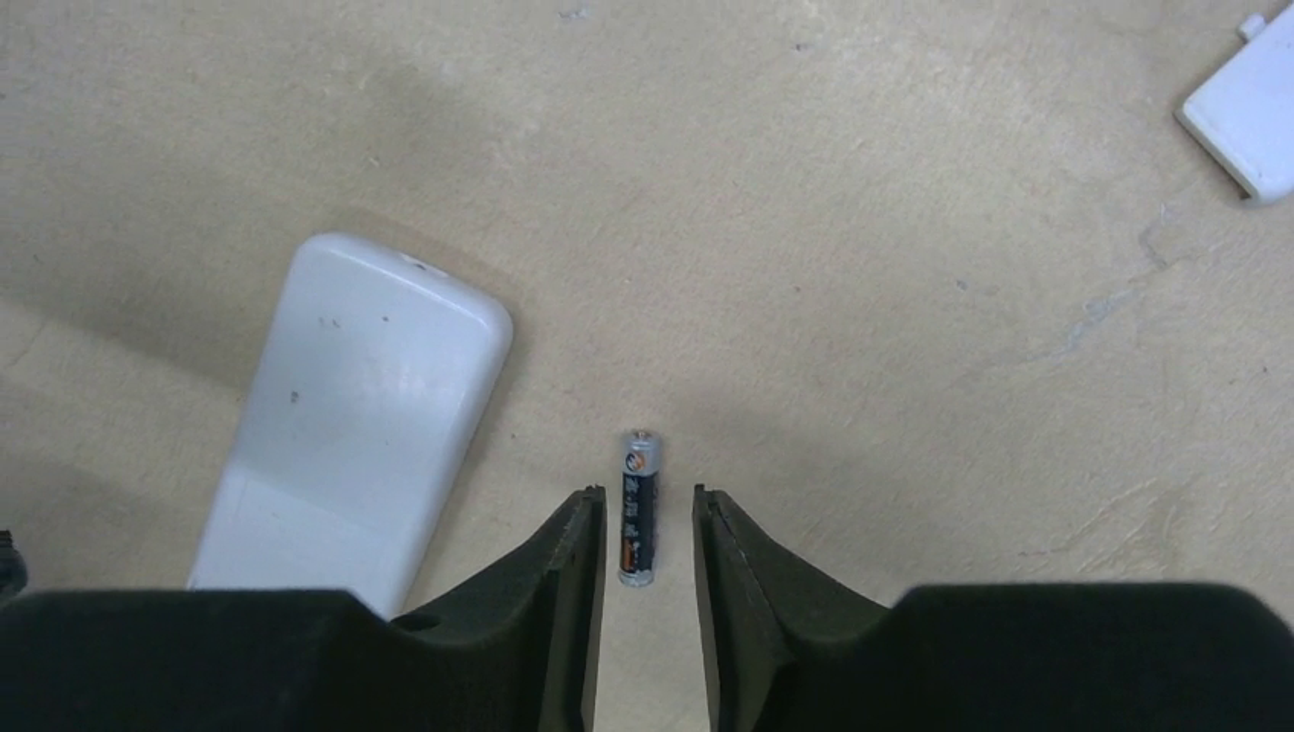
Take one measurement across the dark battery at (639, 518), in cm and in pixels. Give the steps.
Physical size ≈ 4.4 cm
Edge pixels: (639, 586), (641, 430)
Size in pixels = √((641 - 639)² + (586 - 430)²) = 156 px
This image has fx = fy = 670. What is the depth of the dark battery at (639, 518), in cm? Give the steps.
Depth = focal length · physical size / size in pixels = 670 · 4.4 / 156 = 18.9 cm
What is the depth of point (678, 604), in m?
0.190
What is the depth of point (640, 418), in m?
0.179
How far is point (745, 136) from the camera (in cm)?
16.3
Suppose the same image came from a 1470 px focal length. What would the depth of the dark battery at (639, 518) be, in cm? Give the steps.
Depth = focal length · physical size / size in pixels = 1470 · 4.4 / 156 = 41.5 cm
